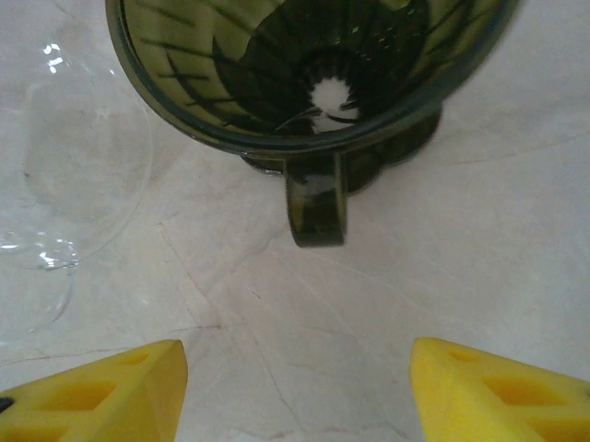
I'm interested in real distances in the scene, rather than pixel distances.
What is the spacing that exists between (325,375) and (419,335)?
0.04m

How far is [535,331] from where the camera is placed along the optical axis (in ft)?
0.46

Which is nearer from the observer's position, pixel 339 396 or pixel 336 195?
pixel 336 195

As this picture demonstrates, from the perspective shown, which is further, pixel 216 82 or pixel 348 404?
pixel 348 404

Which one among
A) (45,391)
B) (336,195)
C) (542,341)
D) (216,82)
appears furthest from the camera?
(542,341)

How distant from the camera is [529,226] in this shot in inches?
5.70

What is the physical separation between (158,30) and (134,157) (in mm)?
95

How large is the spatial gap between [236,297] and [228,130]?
0.320ft

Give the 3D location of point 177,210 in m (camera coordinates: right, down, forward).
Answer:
(-0.056, -0.006, 0.178)

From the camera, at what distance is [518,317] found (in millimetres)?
142

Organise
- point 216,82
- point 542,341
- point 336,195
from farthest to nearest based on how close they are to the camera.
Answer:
1. point 542,341
2. point 216,82
3. point 336,195

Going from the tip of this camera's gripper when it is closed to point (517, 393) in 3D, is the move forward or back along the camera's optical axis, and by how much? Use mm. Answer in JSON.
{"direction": "back", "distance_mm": 22}

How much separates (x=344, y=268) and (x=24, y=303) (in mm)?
170

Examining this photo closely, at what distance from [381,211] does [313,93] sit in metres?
0.06

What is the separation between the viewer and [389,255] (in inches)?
6.10

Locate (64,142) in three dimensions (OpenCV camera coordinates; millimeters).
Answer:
(-124, -44, 196)

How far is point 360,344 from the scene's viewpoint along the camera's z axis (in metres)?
0.15

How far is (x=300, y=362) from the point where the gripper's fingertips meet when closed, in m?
0.07

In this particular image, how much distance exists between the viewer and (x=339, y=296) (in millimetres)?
158

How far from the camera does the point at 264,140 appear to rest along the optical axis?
8.5cm

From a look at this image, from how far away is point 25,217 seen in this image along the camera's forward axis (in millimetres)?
197

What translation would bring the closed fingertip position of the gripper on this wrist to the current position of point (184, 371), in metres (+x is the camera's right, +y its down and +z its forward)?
(-0.029, 0.004, 0.002)

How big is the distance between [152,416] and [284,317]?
0.300 feet

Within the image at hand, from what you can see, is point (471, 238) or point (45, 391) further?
point (471, 238)

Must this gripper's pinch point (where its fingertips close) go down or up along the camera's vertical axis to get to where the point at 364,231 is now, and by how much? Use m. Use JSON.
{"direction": "up", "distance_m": 0.031}

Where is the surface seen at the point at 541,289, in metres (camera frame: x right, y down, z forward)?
(0.099, 0.027, 0.142)

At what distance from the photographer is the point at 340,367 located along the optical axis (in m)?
0.15
